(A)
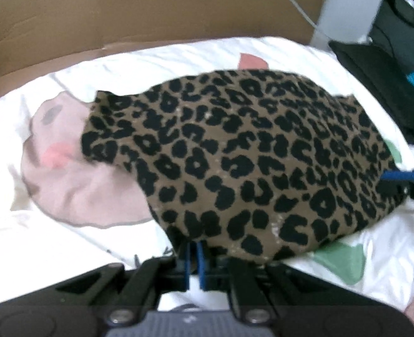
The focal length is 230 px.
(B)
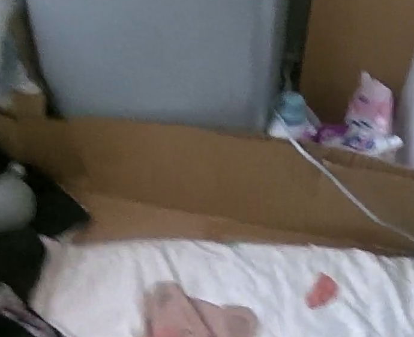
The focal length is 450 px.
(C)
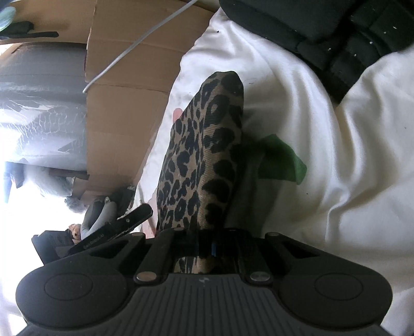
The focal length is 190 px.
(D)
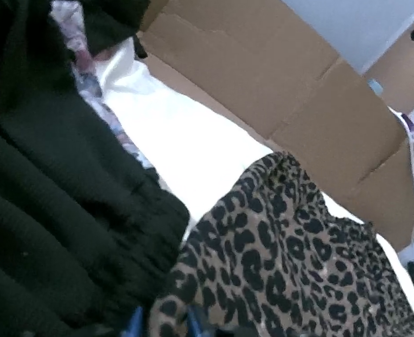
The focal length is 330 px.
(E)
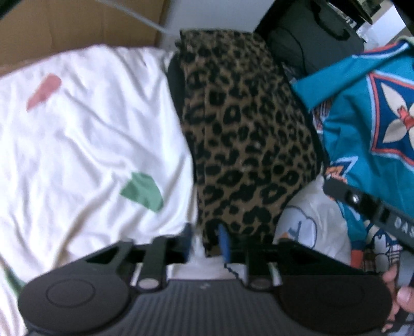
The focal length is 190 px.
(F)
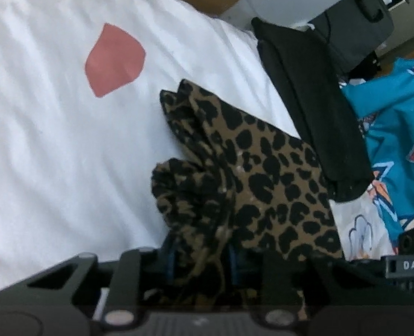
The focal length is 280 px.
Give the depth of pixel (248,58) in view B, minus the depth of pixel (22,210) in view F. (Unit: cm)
62.3
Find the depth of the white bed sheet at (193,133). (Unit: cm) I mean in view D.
36.6
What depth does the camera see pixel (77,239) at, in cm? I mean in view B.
90.6
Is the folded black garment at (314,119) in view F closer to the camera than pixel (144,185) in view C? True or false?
true
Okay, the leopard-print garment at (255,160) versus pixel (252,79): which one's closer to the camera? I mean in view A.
leopard-print garment at (255,160)
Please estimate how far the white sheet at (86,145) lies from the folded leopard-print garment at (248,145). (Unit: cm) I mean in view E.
20.7
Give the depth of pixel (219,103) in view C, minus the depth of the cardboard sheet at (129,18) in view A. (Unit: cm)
-26.3
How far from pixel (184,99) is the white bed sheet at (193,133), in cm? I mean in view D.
7.3
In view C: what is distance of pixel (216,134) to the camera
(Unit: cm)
10.0
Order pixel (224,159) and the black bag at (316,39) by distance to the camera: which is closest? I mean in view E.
pixel (224,159)
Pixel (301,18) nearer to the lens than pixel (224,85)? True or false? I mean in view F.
false
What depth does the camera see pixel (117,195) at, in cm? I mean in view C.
79.2
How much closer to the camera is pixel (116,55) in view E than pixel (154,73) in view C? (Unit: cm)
10.7
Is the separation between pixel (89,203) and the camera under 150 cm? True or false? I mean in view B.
true
